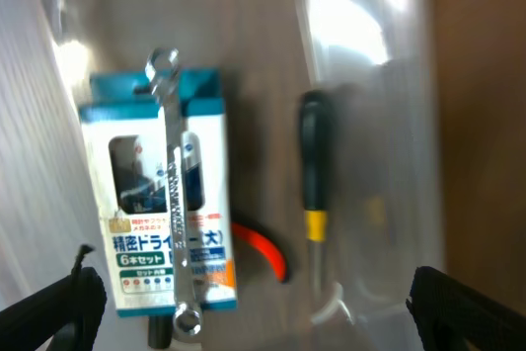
Lining up with the shiny silver wrench — what's the left/right and up/down move for the gripper? (in inches) Round it. Just the number. Use signs: + is right and up. -2, -4
Would you need to slide right to line up with the screwdriver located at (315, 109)? Answer yes or no. Yes.
How far do you have to raise or lower the gripper, in its own frame, to point straight at the screwdriver? (in inches) Round it. Just the number. Use signs: + is up. 1
